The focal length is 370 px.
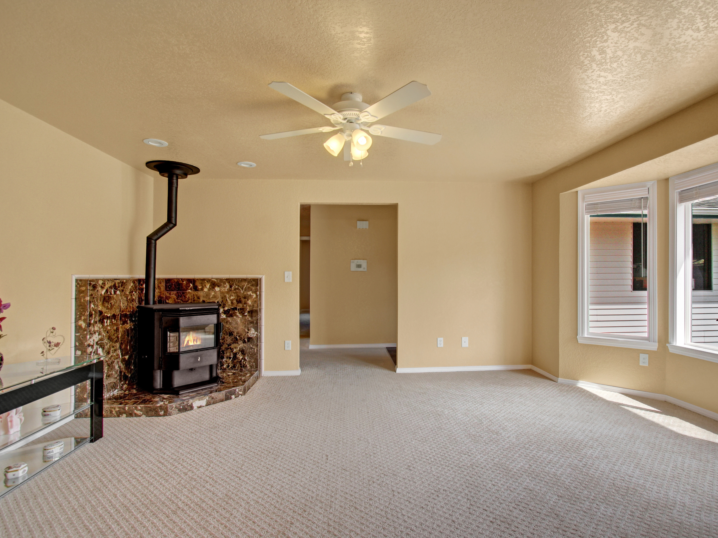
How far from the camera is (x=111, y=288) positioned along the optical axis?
3590 millimetres

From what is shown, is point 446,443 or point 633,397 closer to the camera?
point 446,443

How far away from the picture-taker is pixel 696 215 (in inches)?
129

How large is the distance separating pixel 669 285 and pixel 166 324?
4.86 m

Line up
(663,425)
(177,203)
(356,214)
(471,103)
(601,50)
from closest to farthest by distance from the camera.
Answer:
(601,50)
(471,103)
(663,425)
(177,203)
(356,214)

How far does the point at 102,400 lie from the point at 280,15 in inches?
112

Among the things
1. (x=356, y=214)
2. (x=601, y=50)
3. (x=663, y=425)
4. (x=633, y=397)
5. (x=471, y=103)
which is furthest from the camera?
(x=356, y=214)

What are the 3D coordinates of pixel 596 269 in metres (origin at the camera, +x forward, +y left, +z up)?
(3.97, -2.62, -0.01)

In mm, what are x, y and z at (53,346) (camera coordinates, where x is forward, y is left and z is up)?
(2882, 2357, -596)

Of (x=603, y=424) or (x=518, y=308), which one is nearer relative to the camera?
(x=603, y=424)

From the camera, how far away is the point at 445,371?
4639 millimetres

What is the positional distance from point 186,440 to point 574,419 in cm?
313

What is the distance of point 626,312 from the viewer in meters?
3.79

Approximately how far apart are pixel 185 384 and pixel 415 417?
226 centimetres

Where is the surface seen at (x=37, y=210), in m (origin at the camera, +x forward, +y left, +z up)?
(2.86, 2.46, 0.45)

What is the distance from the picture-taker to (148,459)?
2493mm

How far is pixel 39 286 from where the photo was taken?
114 inches

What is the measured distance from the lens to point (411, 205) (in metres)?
4.68

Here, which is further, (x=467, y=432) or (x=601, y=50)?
(x=467, y=432)

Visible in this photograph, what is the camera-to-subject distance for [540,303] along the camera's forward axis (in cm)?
454

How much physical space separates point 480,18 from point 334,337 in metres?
5.28

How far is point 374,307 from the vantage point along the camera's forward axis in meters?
6.36

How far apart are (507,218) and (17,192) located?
485cm
